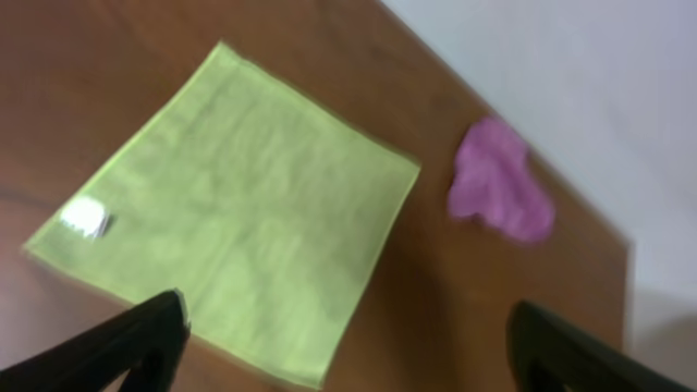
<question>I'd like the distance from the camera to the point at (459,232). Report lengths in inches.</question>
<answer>Roughly 21.0 inches</answer>
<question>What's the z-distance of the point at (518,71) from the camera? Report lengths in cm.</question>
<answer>Roughly 61.2 centimetres</answer>
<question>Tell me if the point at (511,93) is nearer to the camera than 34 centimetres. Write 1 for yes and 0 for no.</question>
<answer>0</answer>
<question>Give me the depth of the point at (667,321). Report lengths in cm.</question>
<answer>Roughly 91.1 centimetres</answer>
